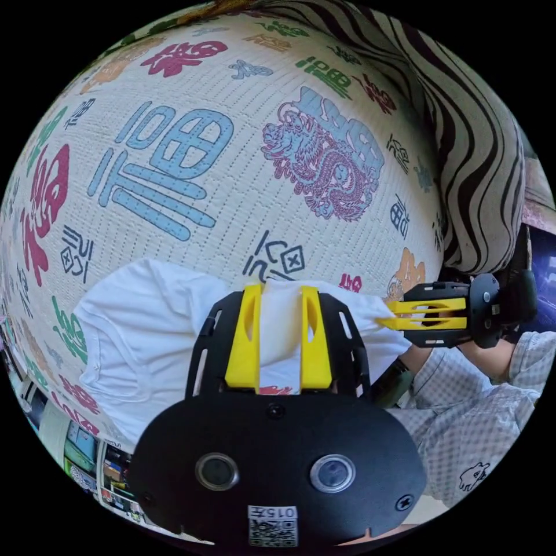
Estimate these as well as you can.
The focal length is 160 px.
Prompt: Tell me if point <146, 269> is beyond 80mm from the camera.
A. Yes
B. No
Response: A. Yes

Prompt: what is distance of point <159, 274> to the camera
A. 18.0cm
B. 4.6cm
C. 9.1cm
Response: A. 18.0cm

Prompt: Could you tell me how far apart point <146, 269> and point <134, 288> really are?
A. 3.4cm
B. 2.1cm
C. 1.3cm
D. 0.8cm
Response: A. 3.4cm

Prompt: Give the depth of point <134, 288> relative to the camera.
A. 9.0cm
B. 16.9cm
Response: B. 16.9cm

